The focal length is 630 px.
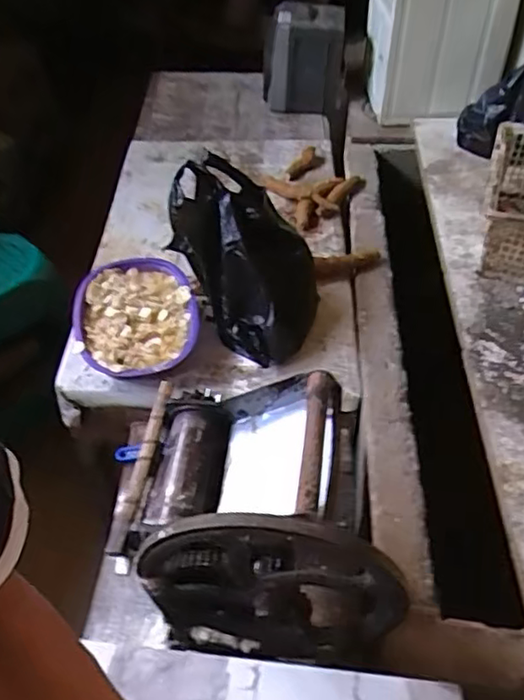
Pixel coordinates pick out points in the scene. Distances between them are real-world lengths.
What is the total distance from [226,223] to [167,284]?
0.210 m

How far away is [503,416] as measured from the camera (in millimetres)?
1023

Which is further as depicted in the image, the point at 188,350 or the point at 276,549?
the point at 188,350

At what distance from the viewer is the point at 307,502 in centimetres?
57.2

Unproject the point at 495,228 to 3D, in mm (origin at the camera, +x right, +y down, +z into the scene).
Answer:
(436, -228, 1184)

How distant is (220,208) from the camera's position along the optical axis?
3.379ft

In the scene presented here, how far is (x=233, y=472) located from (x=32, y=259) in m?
0.927

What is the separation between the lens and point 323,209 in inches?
56.24

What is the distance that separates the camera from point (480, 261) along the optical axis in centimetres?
127.0

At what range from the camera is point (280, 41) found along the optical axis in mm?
1791

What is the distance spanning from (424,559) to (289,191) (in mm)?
908

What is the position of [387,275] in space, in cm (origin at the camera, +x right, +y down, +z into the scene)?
(25.4, -15.1, 127.9)

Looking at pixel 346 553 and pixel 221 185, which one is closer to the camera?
pixel 346 553

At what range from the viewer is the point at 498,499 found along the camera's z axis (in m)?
0.934

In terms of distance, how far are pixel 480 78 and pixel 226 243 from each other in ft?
4.121

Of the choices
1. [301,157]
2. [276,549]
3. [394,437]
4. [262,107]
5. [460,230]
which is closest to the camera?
[276,549]

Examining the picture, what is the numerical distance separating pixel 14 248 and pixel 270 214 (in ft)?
2.327

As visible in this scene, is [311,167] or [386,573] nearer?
[386,573]

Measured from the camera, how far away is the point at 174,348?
107.7cm

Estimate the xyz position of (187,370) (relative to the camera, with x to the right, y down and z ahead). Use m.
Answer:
(-0.135, 0.036, 1.129)

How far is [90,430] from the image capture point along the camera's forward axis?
1.160m

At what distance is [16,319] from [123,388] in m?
0.576

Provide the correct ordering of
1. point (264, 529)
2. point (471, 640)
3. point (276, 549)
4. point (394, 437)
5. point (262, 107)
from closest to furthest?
1. point (264, 529)
2. point (276, 549)
3. point (471, 640)
4. point (394, 437)
5. point (262, 107)
